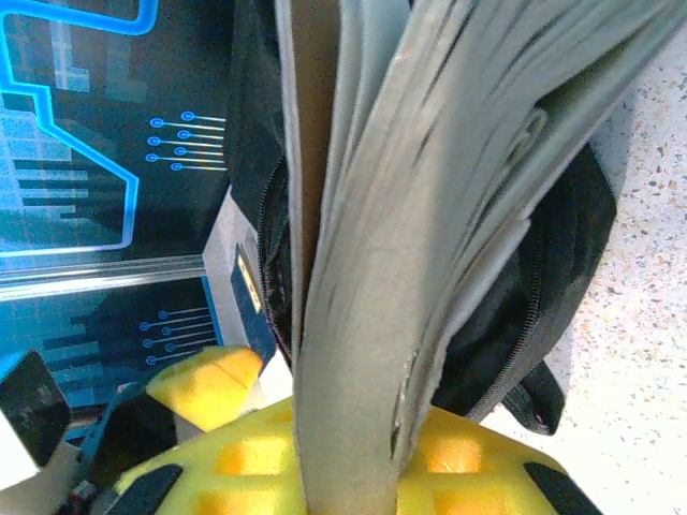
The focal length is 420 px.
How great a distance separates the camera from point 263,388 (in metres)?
0.683

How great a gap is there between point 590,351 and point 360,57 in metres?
0.248

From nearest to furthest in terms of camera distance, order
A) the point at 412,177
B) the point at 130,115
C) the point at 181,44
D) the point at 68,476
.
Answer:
the point at 412,177, the point at 68,476, the point at 181,44, the point at 130,115

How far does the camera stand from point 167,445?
240 mm

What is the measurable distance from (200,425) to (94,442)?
0.176 feet

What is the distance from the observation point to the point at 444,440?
2.79 inches

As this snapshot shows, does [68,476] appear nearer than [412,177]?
No

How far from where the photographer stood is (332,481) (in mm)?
61

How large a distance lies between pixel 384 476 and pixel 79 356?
35.25 inches

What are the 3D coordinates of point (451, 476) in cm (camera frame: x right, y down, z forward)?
(1.5, 3.1, 6.0)

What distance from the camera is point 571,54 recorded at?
0.159 ft

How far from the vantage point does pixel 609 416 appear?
0.235 meters

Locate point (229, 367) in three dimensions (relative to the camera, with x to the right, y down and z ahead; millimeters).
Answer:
(-67, 61, 243)

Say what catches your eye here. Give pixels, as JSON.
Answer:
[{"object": "bag", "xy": [547, 268]}]

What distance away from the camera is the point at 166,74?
519 mm

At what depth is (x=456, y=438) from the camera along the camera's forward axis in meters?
0.071

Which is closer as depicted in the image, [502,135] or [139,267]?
[502,135]
